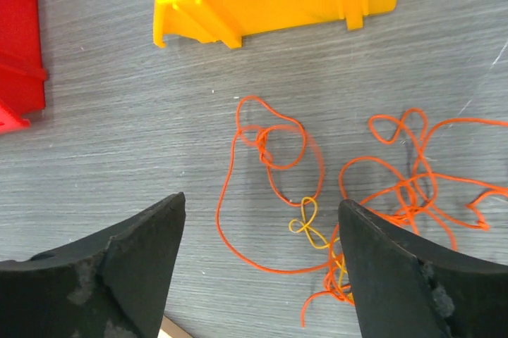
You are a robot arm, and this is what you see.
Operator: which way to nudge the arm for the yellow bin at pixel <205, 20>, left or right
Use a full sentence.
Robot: To line up with the yellow bin at pixel <205, 20>, the gripper must shift left.
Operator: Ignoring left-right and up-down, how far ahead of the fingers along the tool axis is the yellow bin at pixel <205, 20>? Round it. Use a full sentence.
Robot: The gripper's remaining advance to be level with the yellow bin at pixel <205, 20> is 12 cm.
